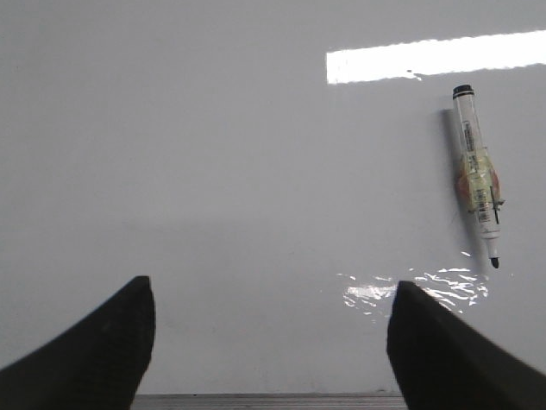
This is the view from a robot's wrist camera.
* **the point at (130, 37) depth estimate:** 15 inches.
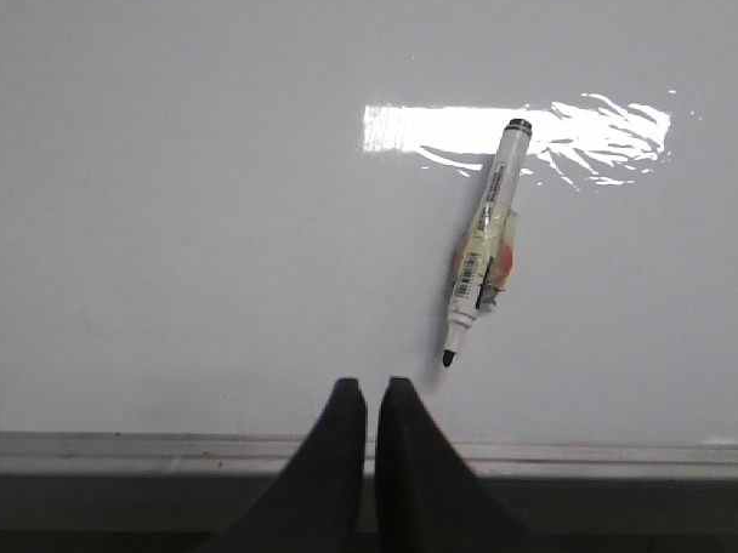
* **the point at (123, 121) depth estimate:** 13 inches.
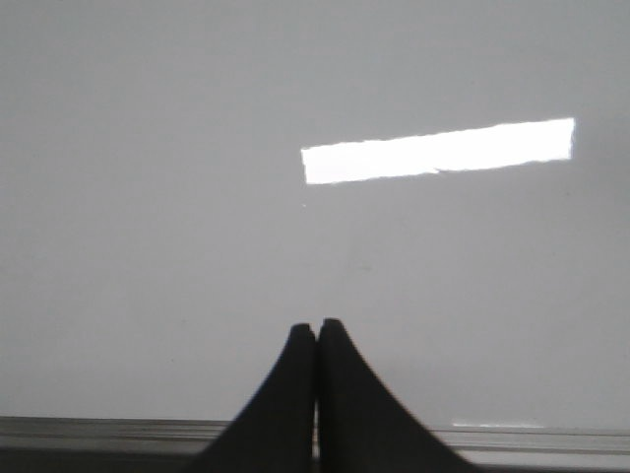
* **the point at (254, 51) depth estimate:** 13 inches.
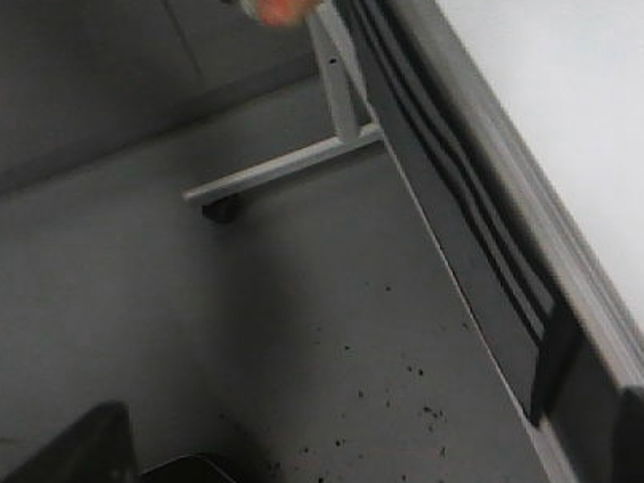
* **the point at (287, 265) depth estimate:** 49 inches.
